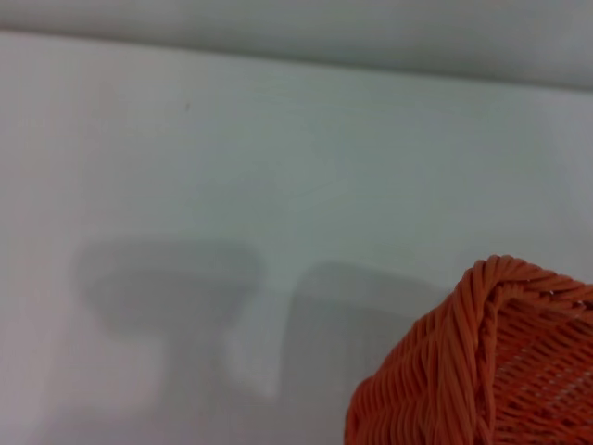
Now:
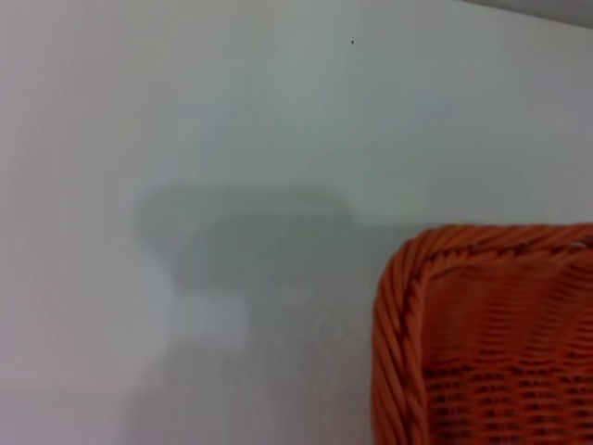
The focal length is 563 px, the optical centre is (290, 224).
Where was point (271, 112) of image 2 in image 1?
[120, 176]
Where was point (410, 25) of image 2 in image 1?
[241, 89]
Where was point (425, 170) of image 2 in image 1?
[261, 211]
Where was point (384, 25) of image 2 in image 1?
[217, 91]
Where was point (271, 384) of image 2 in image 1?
[133, 413]
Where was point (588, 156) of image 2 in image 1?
[397, 183]
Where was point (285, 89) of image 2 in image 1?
[132, 155]
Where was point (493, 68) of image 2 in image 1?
[314, 118]
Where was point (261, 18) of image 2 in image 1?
[106, 95]
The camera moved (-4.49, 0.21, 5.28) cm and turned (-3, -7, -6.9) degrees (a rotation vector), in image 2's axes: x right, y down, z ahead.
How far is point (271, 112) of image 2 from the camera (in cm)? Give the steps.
In image 1: (120, 176)
Lens distortion: small
Corrected for the turn = (120, 176) rotated by (3, 7, 6.9) degrees = (200, 132)
Parallax in x = 200 − 271 = -71 px
Pixels from centre = 200 − 290 = -90 px
Depth = (focal length × move right − pixels from centre × move ahead) / parallax = (563 × (-4.49) − (-90) × 5.28) / (-71) = (-2527.87 − (-475.2)) / (-71) = -2052.67 / (-71) = 28.9 cm
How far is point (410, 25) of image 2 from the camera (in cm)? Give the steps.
In image 1: (241, 89)
Lens distortion: small
Corrected for the turn = (241, 89) rotated by (3, 7, 6.9) degrees = (328, 57)
Parallax in x = 328 − 410 = -82 px
Pixels from centre = 328 − 290 = 38 px
Depth = (focal length × move right − pixels from centre × move ahead) / parallax = (563 × (-4.49) − 38 × 5.28) / (-82) = (-2527.87 − 200.64) / (-82) = -2728.51 / (-82) = 33.3 cm
